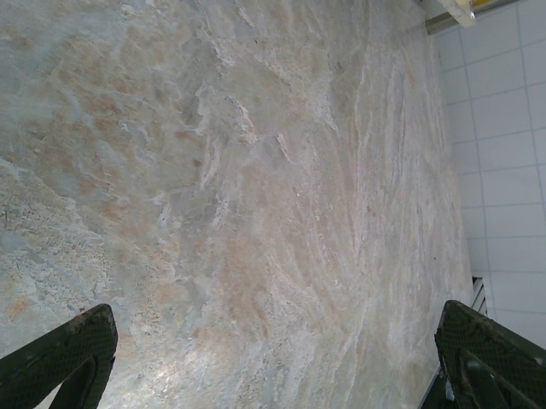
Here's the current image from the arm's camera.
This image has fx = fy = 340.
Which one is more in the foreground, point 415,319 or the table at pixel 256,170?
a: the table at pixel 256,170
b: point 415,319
a
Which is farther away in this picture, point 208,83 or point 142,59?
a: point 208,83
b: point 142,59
a
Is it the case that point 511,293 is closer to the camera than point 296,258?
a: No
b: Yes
a
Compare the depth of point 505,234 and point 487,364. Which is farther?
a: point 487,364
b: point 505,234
b
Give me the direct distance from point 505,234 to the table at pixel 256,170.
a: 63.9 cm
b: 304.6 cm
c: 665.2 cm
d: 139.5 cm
a
